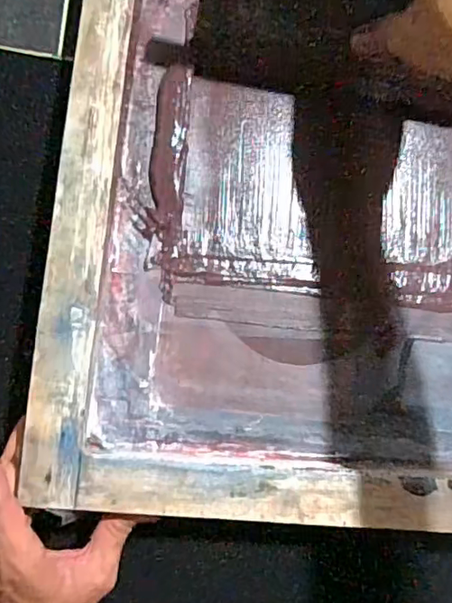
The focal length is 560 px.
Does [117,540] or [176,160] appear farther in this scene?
[176,160]

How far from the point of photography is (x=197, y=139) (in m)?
0.426

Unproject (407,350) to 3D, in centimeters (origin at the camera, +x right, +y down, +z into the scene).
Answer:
(14.0, 3.8, 42.8)

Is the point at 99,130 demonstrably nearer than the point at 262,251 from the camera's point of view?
Yes

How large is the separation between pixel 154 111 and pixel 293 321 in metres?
0.189

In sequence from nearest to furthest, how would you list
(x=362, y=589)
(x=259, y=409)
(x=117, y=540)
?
(x=117, y=540) → (x=259, y=409) → (x=362, y=589)

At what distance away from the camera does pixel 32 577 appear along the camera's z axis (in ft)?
1.120

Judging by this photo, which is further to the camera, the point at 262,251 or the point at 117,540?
the point at 262,251

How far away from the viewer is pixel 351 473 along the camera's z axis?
37.7 cm

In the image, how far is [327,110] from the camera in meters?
0.442

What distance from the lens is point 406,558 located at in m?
0.511

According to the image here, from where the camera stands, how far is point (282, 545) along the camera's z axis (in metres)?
0.511

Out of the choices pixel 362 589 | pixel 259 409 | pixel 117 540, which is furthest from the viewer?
pixel 362 589

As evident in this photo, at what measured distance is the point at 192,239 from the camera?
417 millimetres

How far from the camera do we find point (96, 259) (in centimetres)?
37.3

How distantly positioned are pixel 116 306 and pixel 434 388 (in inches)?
9.77

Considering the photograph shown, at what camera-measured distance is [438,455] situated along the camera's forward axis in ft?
1.372

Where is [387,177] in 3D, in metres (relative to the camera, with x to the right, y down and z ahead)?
(0.129, -0.099, 0.445)

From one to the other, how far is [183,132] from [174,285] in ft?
0.385

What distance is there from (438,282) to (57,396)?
29.7 cm

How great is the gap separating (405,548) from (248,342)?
0.268 meters

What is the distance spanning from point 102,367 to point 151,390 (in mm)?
38

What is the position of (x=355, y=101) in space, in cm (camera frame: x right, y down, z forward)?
(10.3, -15.9, 44.3)
